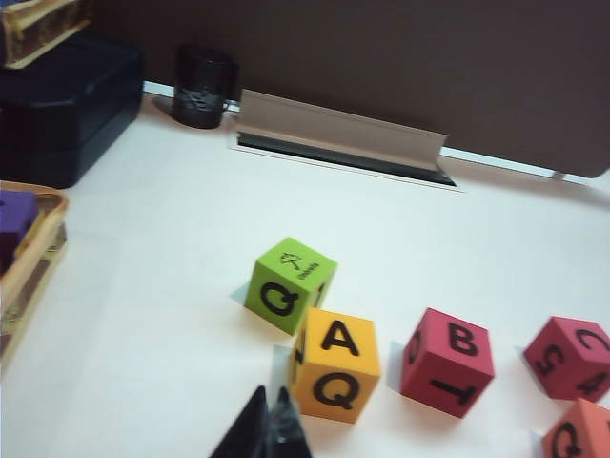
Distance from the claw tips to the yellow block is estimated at 185 millimetres.
